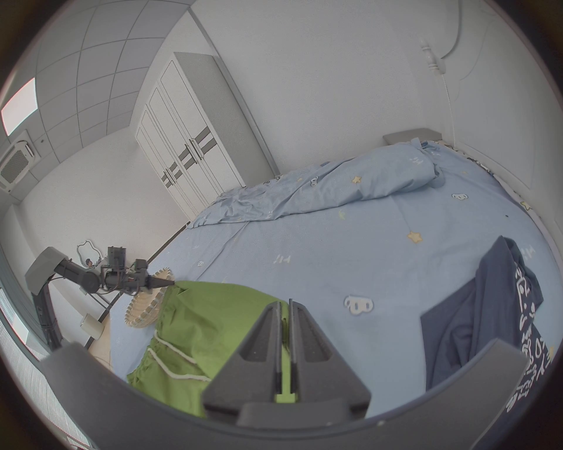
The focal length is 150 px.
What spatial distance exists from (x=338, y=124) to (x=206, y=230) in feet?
4.481

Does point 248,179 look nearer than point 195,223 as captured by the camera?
No

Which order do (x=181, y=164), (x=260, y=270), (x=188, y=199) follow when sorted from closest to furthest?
(x=260, y=270), (x=181, y=164), (x=188, y=199)

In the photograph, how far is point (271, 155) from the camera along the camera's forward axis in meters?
1.592

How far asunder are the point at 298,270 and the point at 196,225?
105.3 centimetres

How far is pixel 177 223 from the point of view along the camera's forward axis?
2994mm

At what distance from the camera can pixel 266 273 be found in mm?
391

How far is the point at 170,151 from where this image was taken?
1.443 metres

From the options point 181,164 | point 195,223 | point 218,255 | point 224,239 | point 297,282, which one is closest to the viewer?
point 297,282

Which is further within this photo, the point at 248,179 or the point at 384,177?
the point at 248,179

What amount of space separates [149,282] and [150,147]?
86.98 inches

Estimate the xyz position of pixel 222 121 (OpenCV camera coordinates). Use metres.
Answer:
(-0.528, -0.939, 1.151)

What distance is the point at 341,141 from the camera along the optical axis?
1.215m

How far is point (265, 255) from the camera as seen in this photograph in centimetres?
45.4

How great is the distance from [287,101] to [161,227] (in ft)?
10.756

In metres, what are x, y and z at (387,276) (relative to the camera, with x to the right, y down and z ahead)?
(0.199, 0.095, 0.239)

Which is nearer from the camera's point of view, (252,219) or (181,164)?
(252,219)

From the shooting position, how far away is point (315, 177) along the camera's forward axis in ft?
2.018

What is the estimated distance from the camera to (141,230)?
2406 mm

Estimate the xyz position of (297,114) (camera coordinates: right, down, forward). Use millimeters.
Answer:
(155, -1035, 1219)

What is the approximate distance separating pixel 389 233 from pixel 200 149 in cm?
159.2

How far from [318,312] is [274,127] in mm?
1621

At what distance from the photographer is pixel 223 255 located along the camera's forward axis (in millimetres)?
564
